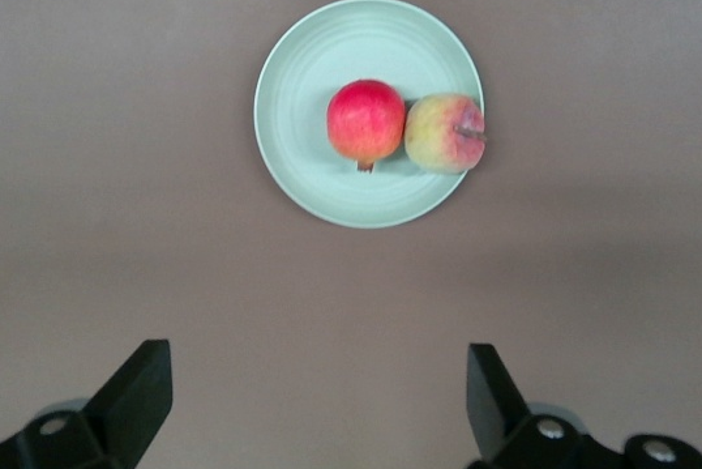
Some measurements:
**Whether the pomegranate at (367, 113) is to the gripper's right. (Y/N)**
Y

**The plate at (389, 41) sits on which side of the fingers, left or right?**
right

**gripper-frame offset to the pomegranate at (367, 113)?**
2.3 cm right, 7.7 cm up, 30.0 cm forward

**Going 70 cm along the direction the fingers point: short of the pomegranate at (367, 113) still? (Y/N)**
N

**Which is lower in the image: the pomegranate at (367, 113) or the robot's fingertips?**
the robot's fingertips

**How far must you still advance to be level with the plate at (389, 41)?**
35.5 cm

